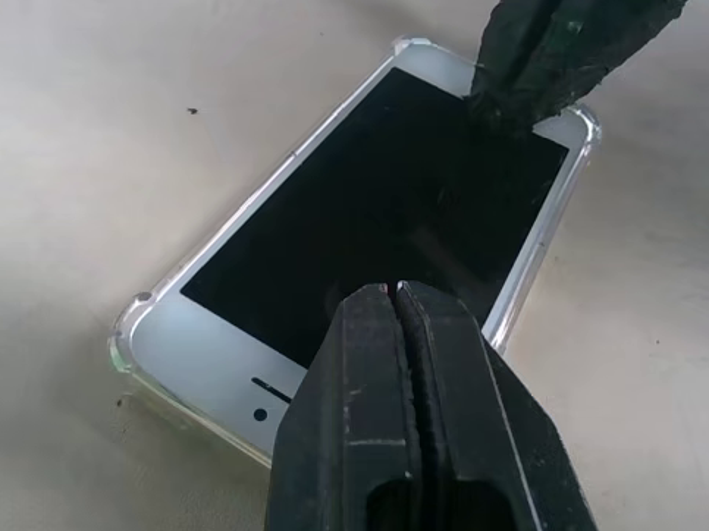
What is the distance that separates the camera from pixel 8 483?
0.09m

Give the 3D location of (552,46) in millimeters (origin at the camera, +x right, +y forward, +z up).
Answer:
(41, 120, 45)

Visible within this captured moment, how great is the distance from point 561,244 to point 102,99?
0.387 feet

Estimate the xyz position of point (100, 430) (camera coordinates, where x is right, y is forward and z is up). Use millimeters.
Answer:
(-44, 99, -29)

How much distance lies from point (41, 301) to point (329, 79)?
0.302 ft

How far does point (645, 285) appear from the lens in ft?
0.46

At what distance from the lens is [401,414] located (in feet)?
0.20

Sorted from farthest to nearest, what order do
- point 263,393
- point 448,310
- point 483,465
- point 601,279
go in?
point 601,279 > point 263,393 > point 448,310 > point 483,465

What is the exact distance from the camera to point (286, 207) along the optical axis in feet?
0.42

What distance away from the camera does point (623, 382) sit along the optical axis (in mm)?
123

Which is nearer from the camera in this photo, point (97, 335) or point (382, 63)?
point (97, 335)

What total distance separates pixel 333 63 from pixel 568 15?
0.220ft

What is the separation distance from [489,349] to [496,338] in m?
0.04

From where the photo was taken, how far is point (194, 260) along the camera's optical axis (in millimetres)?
119

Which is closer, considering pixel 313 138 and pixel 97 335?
pixel 97 335

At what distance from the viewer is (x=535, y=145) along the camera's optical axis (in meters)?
0.15

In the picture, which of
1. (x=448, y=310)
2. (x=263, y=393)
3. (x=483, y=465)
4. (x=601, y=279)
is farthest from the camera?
(x=601, y=279)

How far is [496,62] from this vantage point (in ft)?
0.42

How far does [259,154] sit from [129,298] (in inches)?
1.86

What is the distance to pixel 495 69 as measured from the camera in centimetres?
13.0

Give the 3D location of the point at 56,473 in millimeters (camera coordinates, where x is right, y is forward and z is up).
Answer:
(-50, 94, -35)

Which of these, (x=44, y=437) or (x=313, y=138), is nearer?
(x=44, y=437)

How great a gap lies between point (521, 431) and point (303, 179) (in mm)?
88
